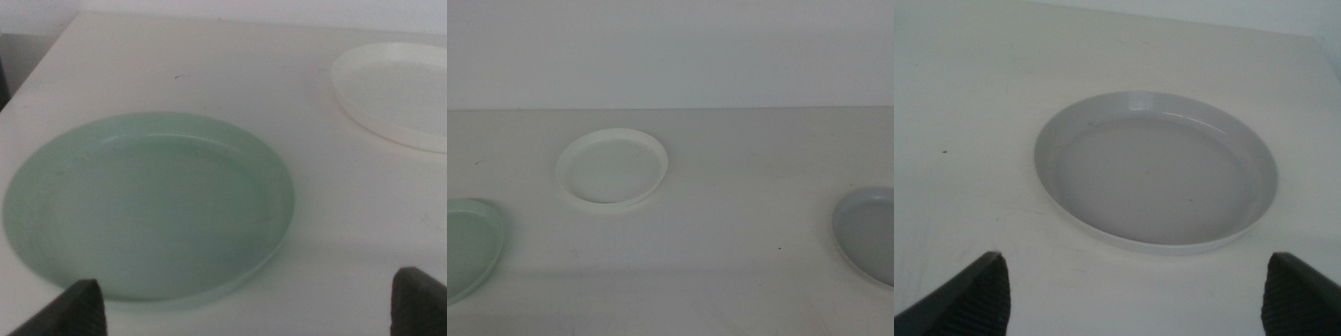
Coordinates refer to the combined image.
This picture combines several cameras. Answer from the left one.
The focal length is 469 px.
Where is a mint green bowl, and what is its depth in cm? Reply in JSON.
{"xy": [148, 204], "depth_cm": 32.3}
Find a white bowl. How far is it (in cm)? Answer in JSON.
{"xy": [435, 96], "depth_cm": 46.7}
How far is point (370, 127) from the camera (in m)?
0.412
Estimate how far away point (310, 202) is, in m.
0.334
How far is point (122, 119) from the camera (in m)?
0.378
